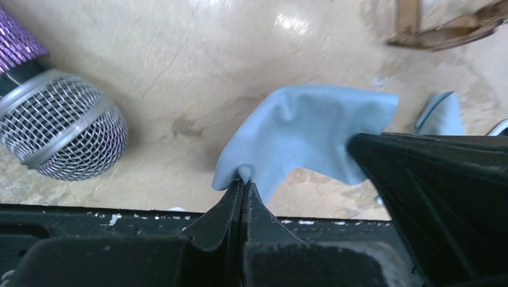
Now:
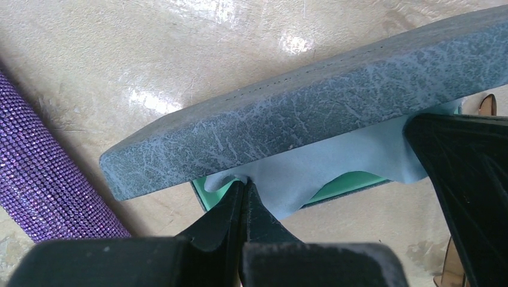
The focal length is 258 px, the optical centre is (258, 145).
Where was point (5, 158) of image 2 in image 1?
out of view
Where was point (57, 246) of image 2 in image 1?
on the gripper
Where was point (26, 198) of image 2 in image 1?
out of view
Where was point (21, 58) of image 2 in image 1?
out of view
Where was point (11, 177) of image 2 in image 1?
out of view
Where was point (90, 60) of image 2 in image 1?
out of view
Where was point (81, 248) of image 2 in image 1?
on the gripper
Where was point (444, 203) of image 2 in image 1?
on the gripper
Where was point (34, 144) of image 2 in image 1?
out of view
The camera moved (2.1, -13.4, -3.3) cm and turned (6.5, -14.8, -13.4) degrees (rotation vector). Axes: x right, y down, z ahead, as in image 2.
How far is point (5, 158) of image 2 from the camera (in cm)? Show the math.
In image 1: out of view, so can't triangulate
Estimated depth ≈ 13.4 cm
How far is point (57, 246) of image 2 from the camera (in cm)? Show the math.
In image 1: it moves with the camera, so can't triangulate
Estimated depth ≈ 3.3 cm
